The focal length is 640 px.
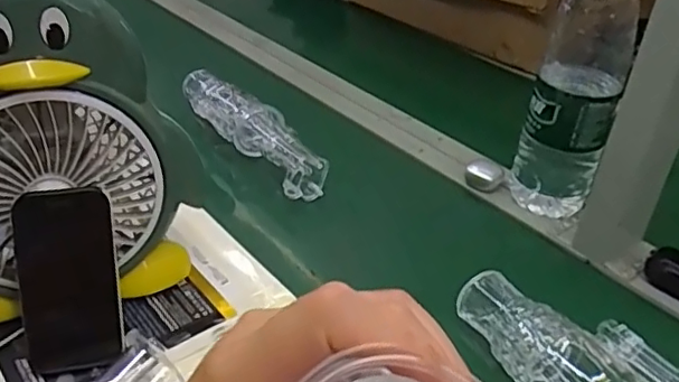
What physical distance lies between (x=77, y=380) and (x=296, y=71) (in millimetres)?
711

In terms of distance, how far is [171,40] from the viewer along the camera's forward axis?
1382 mm

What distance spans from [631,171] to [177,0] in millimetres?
1071

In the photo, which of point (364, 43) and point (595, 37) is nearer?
point (595, 37)

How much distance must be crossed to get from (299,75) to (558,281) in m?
0.56

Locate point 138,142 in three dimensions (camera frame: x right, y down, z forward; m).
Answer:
(-0.175, -0.042, 0.546)

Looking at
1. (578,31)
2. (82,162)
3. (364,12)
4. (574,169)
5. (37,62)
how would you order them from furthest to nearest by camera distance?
(364,12), (574,169), (578,31), (82,162), (37,62)

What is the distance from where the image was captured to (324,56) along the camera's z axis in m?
1.59

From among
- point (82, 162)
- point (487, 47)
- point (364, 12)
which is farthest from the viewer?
point (364, 12)

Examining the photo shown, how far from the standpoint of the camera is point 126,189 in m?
0.56

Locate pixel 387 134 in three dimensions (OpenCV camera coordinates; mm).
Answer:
(69, -83, 952)

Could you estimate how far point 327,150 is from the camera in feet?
3.32

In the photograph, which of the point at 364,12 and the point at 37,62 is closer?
the point at 37,62

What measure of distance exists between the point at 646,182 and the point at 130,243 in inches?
20.08

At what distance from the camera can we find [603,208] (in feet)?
2.29

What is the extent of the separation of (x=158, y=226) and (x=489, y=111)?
764 millimetres

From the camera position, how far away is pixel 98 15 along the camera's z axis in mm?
486

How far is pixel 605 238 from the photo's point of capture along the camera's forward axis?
727mm

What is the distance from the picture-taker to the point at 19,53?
47.0 cm

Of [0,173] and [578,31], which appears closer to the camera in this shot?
[0,173]

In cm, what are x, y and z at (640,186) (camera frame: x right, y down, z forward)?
(30.1, -0.6, 67.7)

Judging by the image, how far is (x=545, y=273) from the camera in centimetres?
77.9

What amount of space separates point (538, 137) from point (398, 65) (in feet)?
2.12
